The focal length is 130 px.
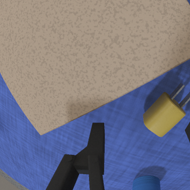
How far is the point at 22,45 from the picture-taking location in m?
0.071

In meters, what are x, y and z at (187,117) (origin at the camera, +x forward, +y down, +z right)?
(0.108, 0.024, 0.092)

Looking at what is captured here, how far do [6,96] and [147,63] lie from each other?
192 mm

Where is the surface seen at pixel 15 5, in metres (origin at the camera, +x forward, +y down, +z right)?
(0.062, -0.058, -0.055)

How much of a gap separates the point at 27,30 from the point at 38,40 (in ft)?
0.036

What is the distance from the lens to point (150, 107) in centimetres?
10.7

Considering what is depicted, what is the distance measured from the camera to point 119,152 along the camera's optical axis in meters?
0.146

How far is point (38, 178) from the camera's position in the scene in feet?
0.800

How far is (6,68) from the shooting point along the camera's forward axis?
0.082 meters

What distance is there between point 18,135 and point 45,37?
0.193 m

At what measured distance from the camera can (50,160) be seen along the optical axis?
191mm

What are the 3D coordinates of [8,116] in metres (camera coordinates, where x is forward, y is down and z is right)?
(0.182, 0.035, -0.141)

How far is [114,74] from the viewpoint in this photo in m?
0.063

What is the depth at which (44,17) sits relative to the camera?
61mm

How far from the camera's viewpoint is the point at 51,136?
16.6cm
